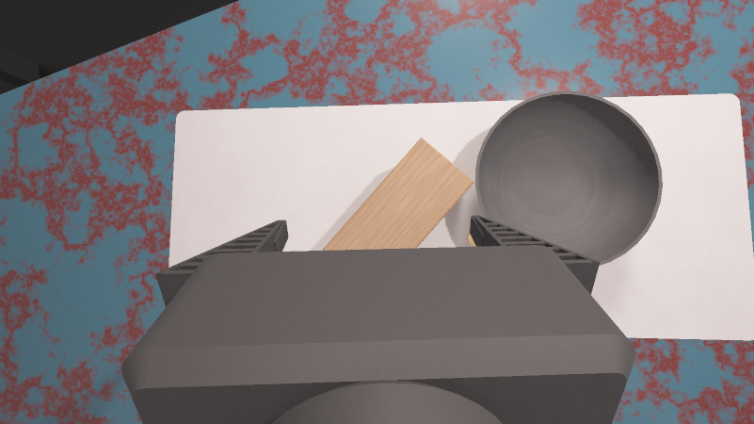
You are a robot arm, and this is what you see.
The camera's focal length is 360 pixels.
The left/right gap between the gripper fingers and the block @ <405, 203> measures 2.3cm right.
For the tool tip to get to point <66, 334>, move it 34.8cm left, 22.4cm down and 17.4cm forward.
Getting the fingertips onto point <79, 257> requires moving 33.8cm left, 15.0cm down and 21.3cm forward.
